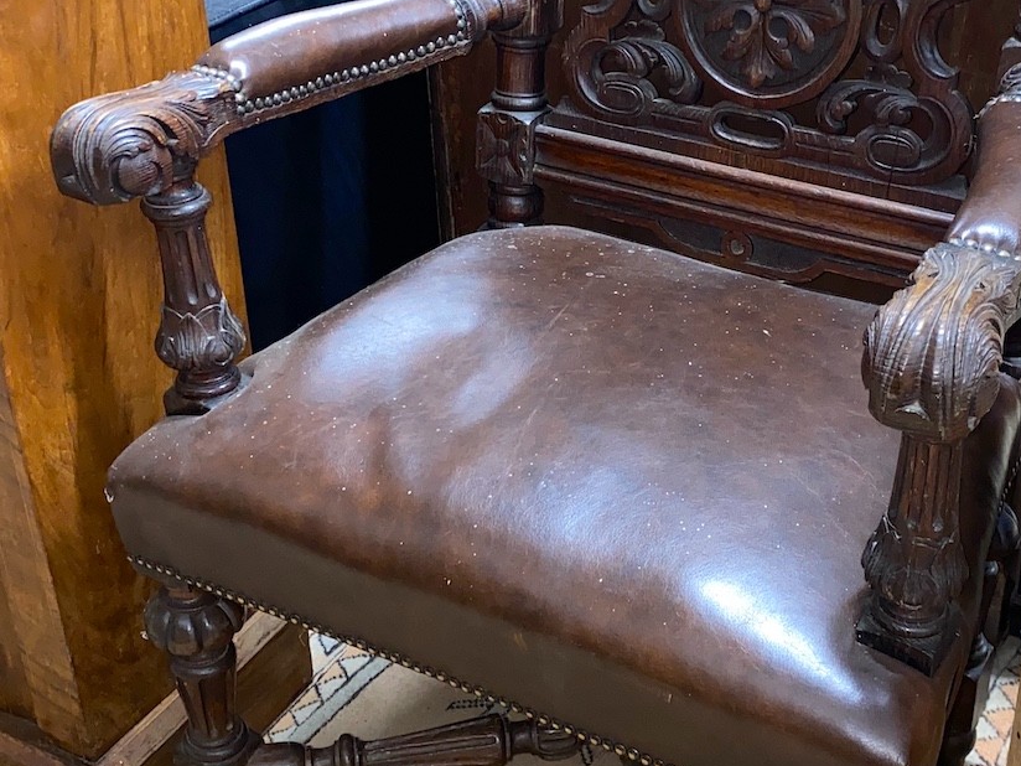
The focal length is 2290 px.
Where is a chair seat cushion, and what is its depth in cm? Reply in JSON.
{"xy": [584, 511], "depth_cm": 153.2}
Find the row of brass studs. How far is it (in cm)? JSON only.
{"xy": [544, 719], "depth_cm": 155.1}
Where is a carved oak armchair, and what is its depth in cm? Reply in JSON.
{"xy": [632, 371], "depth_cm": 165.8}
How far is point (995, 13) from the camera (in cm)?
179.8
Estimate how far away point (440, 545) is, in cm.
153.9
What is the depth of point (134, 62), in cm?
172.7
